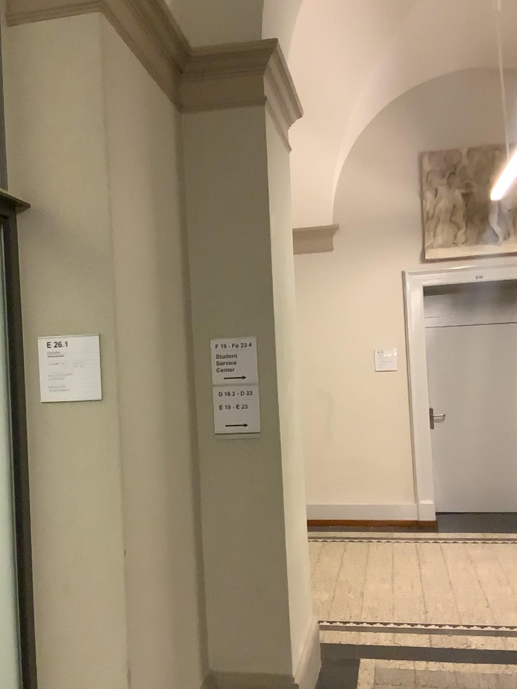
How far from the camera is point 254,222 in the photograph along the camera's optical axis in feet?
10.6

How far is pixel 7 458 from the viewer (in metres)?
2.30

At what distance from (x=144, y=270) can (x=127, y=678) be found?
1.37 metres

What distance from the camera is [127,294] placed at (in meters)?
2.47

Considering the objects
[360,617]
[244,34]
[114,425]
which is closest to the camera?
[114,425]

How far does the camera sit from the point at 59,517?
2.33 meters

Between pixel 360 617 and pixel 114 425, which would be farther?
pixel 360 617

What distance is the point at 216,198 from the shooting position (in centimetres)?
326

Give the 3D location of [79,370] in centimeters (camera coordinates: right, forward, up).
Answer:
(-57, 232, -8)

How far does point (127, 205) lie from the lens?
251cm

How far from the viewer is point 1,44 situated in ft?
7.84

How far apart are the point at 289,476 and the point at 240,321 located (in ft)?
2.40

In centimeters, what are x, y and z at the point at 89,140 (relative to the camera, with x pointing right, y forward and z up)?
(-54, 234, 66)

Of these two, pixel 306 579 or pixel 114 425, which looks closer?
pixel 114 425

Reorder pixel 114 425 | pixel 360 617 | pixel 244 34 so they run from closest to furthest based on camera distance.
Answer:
pixel 114 425 → pixel 244 34 → pixel 360 617

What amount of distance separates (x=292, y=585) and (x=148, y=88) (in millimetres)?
2153

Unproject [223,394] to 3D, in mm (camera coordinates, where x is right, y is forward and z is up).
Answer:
(-153, 3206, -219)

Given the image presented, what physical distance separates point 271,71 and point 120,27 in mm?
1052

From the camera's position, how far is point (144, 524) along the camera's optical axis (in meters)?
2.49

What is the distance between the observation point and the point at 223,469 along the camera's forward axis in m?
3.21

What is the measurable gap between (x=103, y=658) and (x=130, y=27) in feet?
7.08

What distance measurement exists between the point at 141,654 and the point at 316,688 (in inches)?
59.5

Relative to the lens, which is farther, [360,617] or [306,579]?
[360,617]
